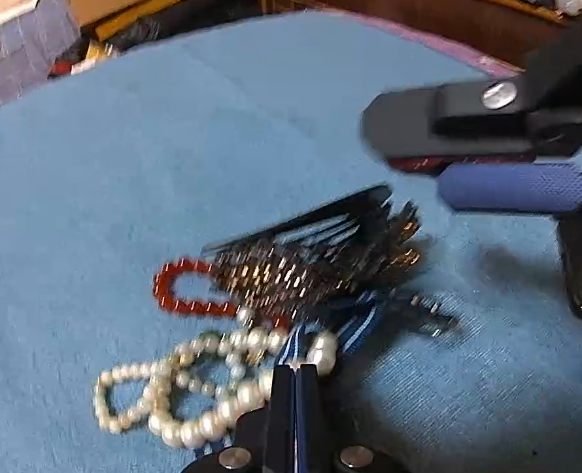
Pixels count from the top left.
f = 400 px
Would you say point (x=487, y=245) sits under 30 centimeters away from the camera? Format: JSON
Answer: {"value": true}
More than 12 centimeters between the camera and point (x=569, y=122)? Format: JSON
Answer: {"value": false}
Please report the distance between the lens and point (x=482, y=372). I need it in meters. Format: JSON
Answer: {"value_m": 0.148}
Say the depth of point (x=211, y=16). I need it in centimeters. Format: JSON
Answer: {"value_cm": 117.8}
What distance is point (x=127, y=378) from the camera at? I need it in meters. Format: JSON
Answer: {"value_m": 0.153}
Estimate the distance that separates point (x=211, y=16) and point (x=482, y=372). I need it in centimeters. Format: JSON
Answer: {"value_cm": 134.5}
